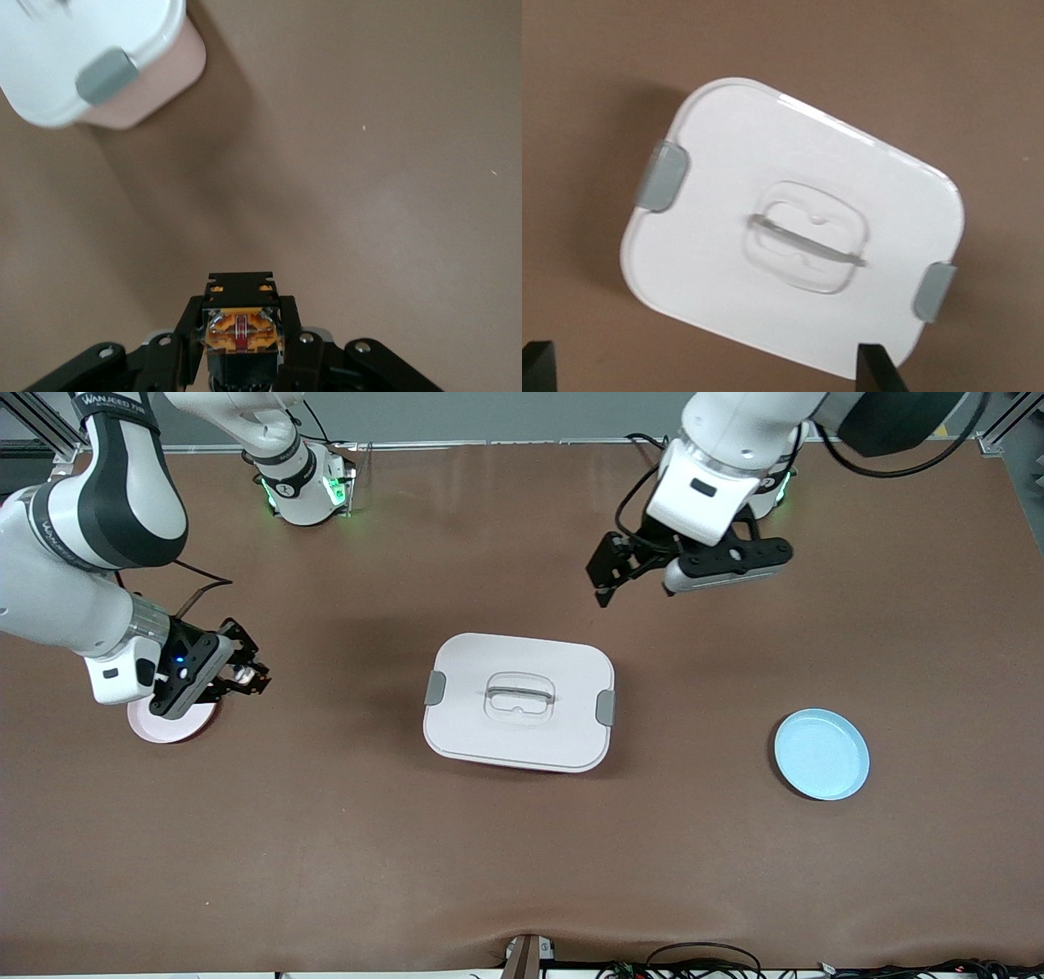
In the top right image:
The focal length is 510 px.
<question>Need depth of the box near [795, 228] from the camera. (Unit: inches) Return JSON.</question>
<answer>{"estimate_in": 19.8}</answer>
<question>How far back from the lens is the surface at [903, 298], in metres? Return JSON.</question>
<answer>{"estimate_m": 0.544}</answer>
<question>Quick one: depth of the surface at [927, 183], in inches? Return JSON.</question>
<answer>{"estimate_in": 21.3}</answer>
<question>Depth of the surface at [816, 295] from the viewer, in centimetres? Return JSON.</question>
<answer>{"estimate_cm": 51.7}</answer>
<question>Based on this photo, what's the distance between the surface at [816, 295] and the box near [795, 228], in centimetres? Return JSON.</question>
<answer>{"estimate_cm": 7.3}</answer>
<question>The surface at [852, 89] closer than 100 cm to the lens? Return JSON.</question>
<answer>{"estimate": true}</answer>
